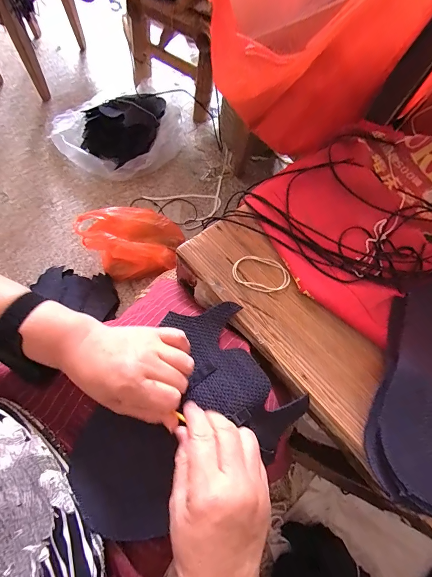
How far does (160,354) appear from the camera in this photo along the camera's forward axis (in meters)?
0.278

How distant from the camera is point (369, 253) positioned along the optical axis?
15.44 inches

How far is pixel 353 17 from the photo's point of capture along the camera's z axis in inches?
14.36

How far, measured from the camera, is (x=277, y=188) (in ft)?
1.384

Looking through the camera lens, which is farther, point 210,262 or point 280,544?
point 280,544

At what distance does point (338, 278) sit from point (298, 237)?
0.237ft

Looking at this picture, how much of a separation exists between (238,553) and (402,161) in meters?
0.526

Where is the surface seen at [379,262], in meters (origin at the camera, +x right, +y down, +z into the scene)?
(0.209, -0.033, 0.387)

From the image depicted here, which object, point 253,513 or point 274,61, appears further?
point 274,61

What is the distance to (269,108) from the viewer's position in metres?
0.487

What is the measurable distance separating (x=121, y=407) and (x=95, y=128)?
3.052ft

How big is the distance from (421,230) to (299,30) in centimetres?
31.0

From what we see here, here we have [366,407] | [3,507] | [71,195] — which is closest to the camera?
[3,507]

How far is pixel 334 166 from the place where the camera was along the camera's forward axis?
0.422 meters

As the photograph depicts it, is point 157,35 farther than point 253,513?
Yes

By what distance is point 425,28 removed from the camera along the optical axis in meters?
0.347

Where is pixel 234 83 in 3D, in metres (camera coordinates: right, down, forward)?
(0.023, -0.267, 0.395)

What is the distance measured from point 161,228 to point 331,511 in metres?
0.826

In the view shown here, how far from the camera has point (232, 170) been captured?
1.021 metres

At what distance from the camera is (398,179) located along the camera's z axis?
449mm

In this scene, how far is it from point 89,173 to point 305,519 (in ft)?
3.624

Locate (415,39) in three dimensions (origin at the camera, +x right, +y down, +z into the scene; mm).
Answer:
(227, -285, 357)

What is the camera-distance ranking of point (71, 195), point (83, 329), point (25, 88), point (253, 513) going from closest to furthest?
point (253, 513)
point (83, 329)
point (71, 195)
point (25, 88)
